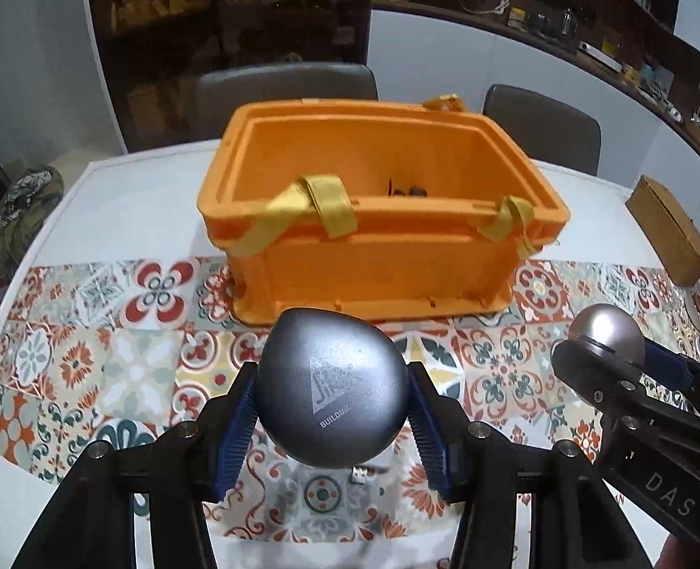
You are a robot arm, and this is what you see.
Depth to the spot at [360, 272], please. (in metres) 0.263 m
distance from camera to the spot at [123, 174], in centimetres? 45.6 cm
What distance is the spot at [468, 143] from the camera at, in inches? 13.5 in
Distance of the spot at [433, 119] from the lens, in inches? 12.7 in
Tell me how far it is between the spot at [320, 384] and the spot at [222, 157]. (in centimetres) 20.9 cm
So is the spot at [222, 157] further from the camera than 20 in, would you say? no
